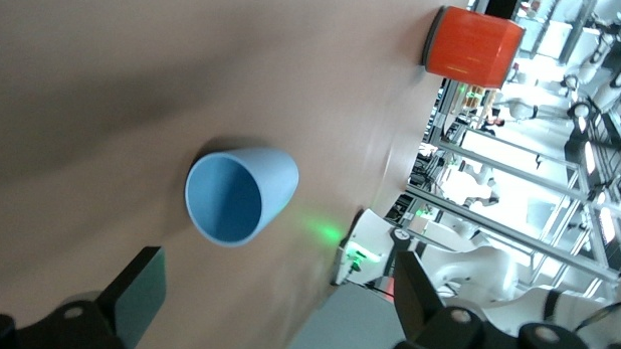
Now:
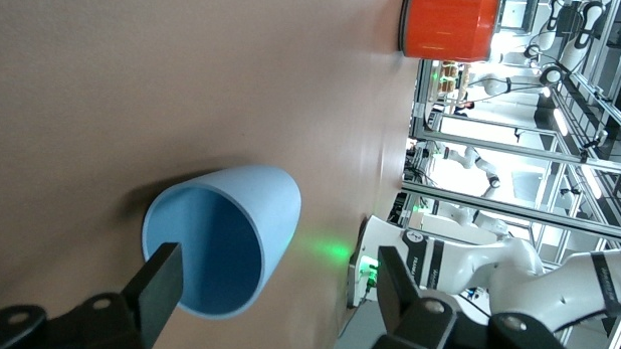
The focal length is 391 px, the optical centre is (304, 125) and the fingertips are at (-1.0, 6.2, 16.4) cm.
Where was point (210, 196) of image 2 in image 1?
[232, 164]
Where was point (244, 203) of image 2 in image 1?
[255, 172]
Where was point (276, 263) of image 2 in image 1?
[270, 220]
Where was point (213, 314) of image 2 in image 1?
[219, 240]
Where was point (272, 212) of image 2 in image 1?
[274, 183]
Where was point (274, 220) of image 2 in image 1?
[274, 189]
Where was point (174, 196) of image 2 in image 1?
[208, 160]
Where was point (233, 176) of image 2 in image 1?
[251, 153]
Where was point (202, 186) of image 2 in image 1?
[228, 157]
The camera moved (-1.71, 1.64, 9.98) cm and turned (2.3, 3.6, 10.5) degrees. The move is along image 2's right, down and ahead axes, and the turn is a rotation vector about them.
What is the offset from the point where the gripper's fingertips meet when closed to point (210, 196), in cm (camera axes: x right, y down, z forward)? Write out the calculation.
Match in image 1: (232, 164)
Lens distortion: small
Corrected for the turn = (232, 164) rotated by (-2.3, -3.6, -10.5) degrees = (216, 195)
Shift in x = 216 - 210 = 6 px, too small to triangulate
Estimated depth ≈ 27.8 cm
Right of the camera = (x - centre x) × depth / focal length = (210 - 304) × 27.8 / 391 = -6.7 cm
Down from the camera = (y - centre y) × depth / focal length = (196 - 125) × 27.8 / 391 = 5.0 cm
From the fingertips = (right, down, depth) - fingertips = (-6.7, 5.0, 27.8) - (-1.0, 6.2, 16.4) = (-5.7, -1.2, 11.4) cm
Would the fingertips close on that exact spot? no
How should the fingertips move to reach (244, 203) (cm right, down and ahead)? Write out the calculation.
Match in image 1: (255, 172)
Lens distortion: small
Corrected for the turn = (255, 172) rotated by (-2.3, -3.6, -10.5) degrees = (241, 199)
Shift in y = 199 - 203 = -4 px, too small to triangulate
Estimated depth ≈ 21.3 cm
Right of the camera = (x - centre x) × depth / focal length = (244 - 304) × 21.3 / 391 = -3.3 cm
Down from the camera = (y - centre y) × depth / focal length = (203 - 125) × 21.3 / 391 = 4.2 cm
From the fingertips = (right, down, depth) - fingertips = (-3.3, 4.2, 21.3) - (-1.0, 6.2, 16.4) = (-2.3, -2.0, 4.9) cm
Would the fingertips close on that exact spot? no
